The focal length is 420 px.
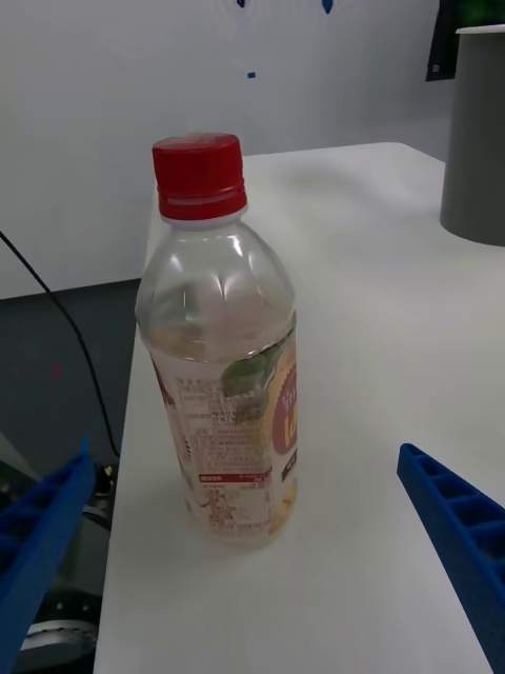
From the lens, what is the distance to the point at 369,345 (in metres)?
0.38

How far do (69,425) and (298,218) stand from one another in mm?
1049

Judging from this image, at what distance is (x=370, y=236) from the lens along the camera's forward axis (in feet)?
1.91

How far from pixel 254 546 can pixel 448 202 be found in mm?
530

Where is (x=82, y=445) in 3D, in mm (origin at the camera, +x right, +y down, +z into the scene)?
(-502, 320, 1250)

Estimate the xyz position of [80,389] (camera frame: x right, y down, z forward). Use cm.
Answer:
(-59.4, 17.2, 146.2)

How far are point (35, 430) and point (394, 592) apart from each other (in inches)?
53.47

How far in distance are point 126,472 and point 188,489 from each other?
80 mm

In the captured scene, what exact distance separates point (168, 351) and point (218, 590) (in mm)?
142

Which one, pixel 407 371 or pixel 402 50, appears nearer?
pixel 407 371

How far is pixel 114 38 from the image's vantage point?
148.0 centimetres

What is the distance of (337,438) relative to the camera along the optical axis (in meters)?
0.30

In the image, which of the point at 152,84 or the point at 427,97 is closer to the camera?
the point at 152,84

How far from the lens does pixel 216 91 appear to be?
1.64 metres

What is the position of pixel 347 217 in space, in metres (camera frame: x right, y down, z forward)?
(0.155, -0.192, 0.646)

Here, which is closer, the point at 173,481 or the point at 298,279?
the point at 173,481

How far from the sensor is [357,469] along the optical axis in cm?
27.5

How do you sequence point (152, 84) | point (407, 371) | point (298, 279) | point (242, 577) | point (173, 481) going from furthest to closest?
1. point (152, 84)
2. point (298, 279)
3. point (407, 371)
4. point (173, 481)
5. point (242, 577)

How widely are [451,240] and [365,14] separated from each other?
1.53 m

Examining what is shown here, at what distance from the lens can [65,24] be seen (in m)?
1.43

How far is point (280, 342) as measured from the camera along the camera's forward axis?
16.6 cm

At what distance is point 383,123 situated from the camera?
6.042ft

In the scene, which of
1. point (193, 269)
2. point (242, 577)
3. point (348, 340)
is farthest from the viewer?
point (348, 340)
